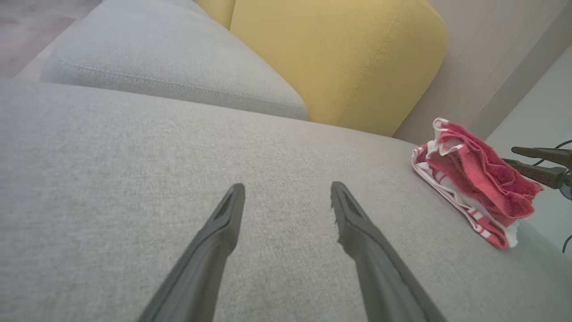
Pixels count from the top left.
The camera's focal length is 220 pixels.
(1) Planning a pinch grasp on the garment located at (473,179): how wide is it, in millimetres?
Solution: 83
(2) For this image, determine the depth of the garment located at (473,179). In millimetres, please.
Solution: 257
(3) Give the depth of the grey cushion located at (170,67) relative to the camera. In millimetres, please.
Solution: 412
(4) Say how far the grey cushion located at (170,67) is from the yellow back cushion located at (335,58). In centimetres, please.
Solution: 41.1
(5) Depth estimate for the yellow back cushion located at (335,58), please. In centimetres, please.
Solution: 58.9
